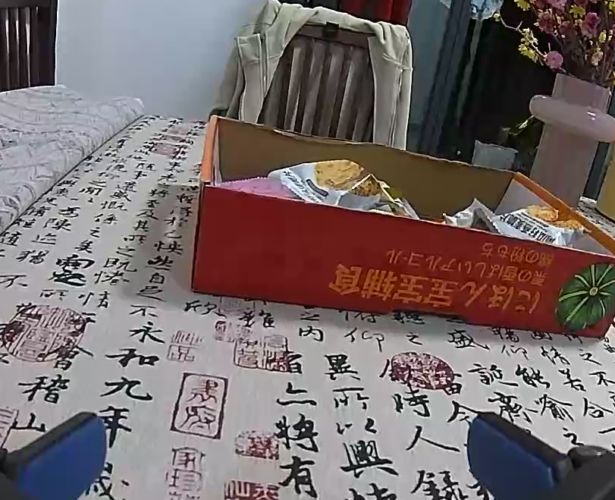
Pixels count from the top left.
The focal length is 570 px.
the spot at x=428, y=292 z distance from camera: 36.8 cm
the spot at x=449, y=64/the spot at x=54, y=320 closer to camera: the spot at x=54, y=320
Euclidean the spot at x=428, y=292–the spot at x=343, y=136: 129.7 cm
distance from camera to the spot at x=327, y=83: 157.8 cm
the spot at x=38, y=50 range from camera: 117.3 cm
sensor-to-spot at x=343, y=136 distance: 161.6 cm
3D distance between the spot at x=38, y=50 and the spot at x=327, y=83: 79.9 cm
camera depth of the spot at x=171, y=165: 59.9 cm
